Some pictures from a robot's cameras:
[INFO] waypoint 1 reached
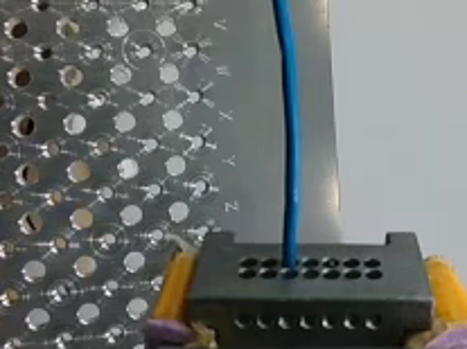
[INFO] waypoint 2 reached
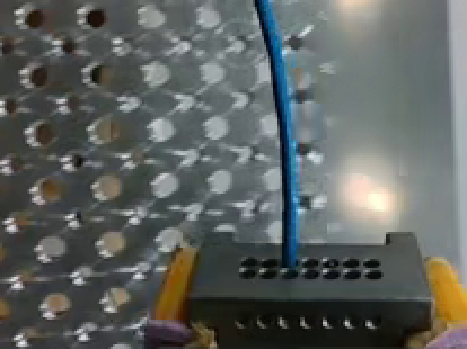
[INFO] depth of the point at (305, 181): 251 millimetres
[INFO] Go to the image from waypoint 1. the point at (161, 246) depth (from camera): 297 millimetres
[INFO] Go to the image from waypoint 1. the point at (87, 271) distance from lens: 294 millimetres
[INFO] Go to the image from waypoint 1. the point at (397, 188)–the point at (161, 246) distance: 113 millimetres
